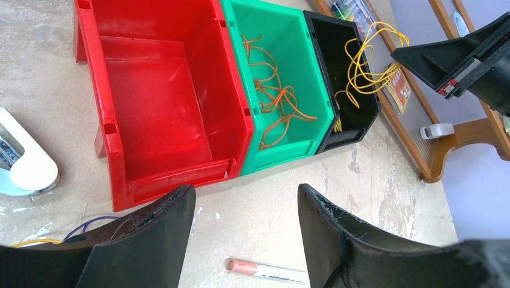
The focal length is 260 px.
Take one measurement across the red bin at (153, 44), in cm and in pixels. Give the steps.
Actual span: about 12.1 cm
Edges: (97, 105), (237, 67)
Span in the image = sqrt((237 - 97)^2 + (105 - 67)^2) = 145 px
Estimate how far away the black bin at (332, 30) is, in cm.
38.4
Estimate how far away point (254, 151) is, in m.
0.26
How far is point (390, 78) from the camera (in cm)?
53.4
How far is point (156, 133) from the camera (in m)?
0.26
